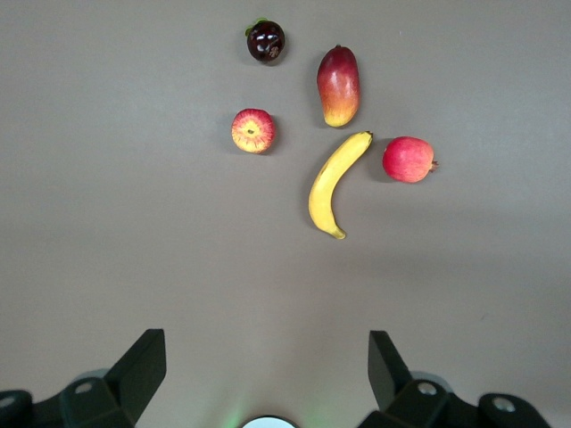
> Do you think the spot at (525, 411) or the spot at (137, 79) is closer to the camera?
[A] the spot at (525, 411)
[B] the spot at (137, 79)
A
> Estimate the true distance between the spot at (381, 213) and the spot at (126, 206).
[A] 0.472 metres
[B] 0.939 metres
A
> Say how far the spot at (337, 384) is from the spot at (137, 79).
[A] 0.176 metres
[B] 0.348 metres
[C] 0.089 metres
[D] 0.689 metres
D
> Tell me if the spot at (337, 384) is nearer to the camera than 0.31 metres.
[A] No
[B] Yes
A
